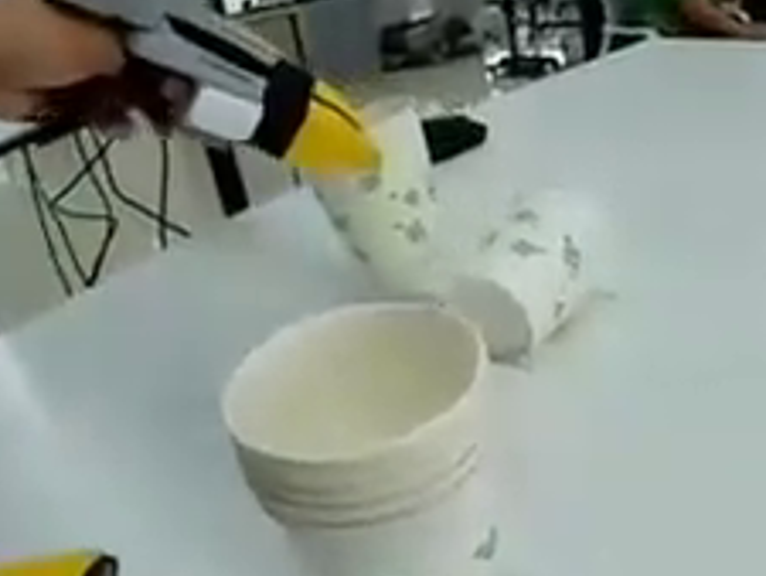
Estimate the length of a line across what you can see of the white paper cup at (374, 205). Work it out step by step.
Actual span ≈ 5.6 cm
Endpoints: (330, 215), (433, 193)
Apparent span = √((433 - 330)² + (215 - 193)²) = 105 px
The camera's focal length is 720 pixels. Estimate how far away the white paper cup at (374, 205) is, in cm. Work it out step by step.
Depth = focal length × actual span / apparent span = 720 × 5.6 / 105 = 38.4 cm
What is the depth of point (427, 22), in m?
5.09
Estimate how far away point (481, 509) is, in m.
0.19
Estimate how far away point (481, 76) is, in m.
4.72
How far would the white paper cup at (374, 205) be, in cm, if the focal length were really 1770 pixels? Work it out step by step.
Depth = focal length × actual span / apparent span = 1770 × 5.6 / 105 = 94.4 cm
